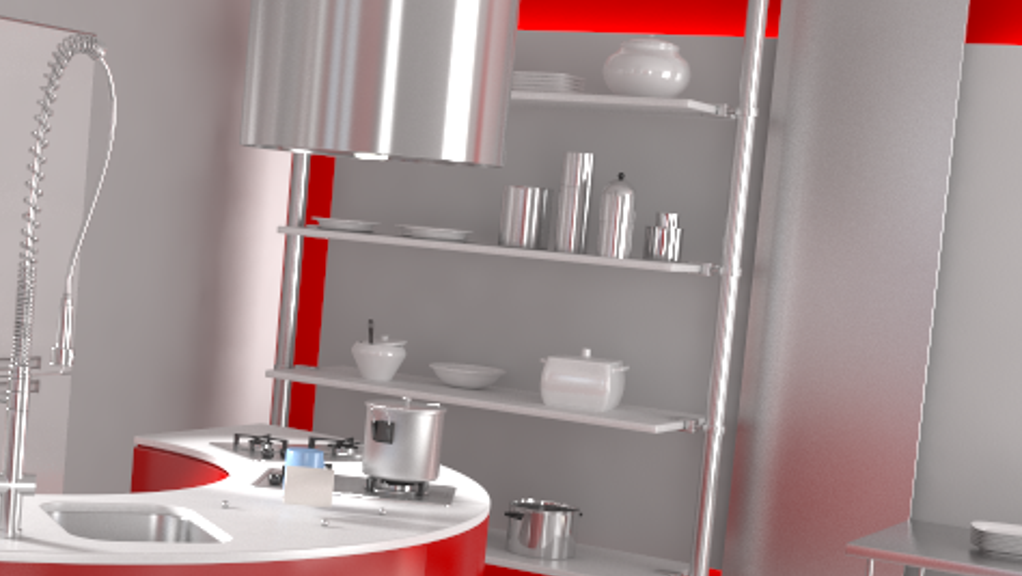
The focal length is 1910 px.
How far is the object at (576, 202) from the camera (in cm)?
630.8
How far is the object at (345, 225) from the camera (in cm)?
675.2
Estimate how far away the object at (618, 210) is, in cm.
618.0
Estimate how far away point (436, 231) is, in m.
6.525
